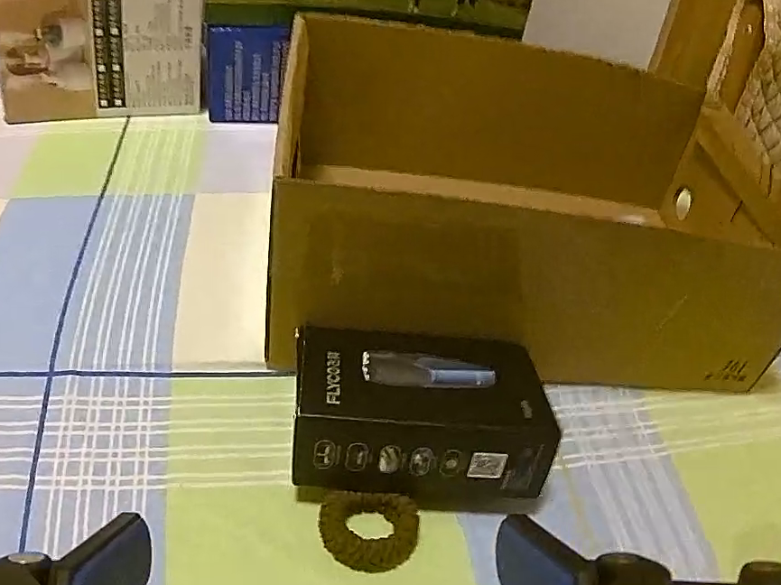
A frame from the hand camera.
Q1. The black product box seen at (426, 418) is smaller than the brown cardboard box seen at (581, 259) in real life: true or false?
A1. true

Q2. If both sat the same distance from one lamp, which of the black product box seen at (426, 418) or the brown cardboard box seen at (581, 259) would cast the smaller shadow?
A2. the black product box

